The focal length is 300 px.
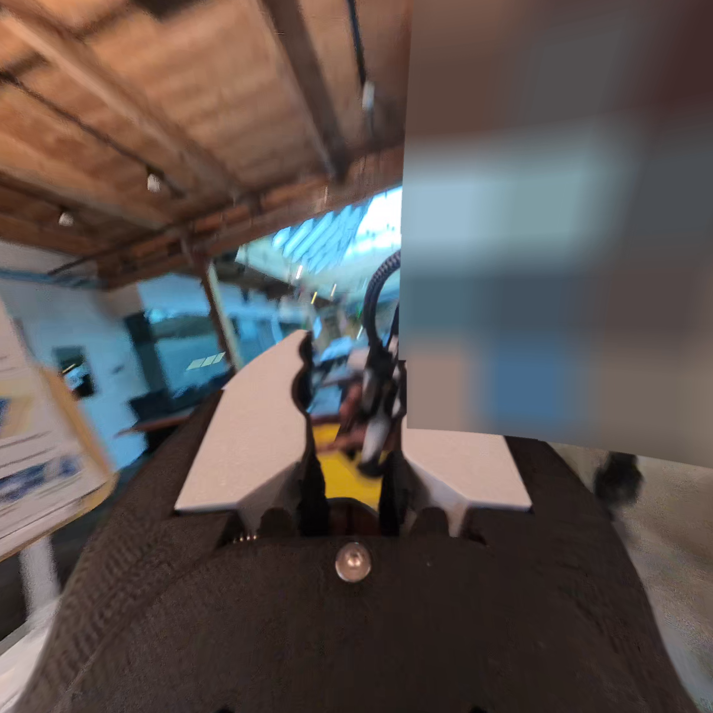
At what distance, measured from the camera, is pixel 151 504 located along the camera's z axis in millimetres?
62

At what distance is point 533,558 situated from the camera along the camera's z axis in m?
0.053

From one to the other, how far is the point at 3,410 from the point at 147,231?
541.9 cm

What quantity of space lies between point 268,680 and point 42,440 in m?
0.552

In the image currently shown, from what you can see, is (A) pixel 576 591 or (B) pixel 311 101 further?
(B) pixel 311 101

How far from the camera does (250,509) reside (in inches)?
2.48

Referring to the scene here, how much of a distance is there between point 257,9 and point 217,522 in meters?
2.956

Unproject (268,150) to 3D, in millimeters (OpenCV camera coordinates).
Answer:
(-1054, -2472, 3591)

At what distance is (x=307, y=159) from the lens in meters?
3.951

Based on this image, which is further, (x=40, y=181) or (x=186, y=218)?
(x=186, y=218)

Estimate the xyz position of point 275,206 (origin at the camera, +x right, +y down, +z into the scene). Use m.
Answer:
(-1.215, -2.254, 4.501)

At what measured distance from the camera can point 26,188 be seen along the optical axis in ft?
10.409

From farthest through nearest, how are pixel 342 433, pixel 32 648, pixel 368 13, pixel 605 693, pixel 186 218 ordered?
pixel 186 218
pixel 368 13
pixel 32 648
pixel 342 433
pixel 605 693

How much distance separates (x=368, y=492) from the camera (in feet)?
1.596

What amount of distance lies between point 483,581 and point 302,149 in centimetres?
456.8

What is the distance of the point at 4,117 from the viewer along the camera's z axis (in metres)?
2.424

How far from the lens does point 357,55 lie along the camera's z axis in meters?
2.566
